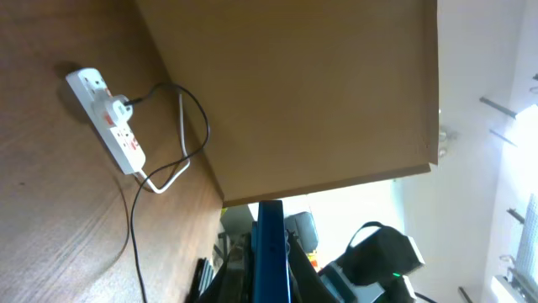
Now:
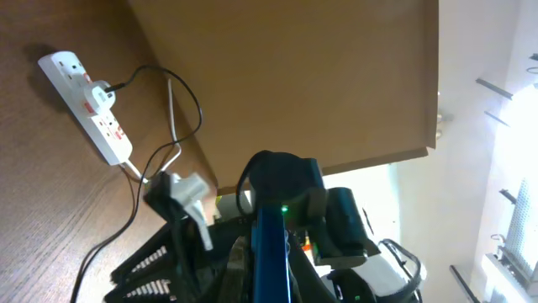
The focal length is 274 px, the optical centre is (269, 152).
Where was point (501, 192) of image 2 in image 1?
[509, 211]
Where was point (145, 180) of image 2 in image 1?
[156, 190]
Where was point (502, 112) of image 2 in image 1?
[507, 131]
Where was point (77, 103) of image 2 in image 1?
[98, 116]
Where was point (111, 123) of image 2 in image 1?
[127, 134]
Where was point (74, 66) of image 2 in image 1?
[97, 82]
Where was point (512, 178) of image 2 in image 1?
[520, 197]
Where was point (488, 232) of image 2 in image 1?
[497, 253]
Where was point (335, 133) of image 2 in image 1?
[339, 148]
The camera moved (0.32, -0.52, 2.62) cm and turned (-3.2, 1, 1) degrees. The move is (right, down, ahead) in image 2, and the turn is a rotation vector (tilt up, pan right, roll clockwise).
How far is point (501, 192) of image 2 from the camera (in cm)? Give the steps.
In image 1: (509, 211)
Lens distortion: small
With the camera's turn undone = (509, 211) rotated by (3.2, -1, -1) degrees = (499, 190)
Shift in x = 499 - 501 = -2 px, too small to triangulate
Depth by eye ~ 260.1 cm
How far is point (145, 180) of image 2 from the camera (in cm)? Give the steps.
In image 1: (156, 190)
Lens distortion: small
With the camera's turn undone = (156, 190) rotated by (3.2, -1, -1) degrees = (152, 177)
Shift in x = 152 - 145 = 7 px, too small to triangulate
Depth by eye ~ 59.4 cm
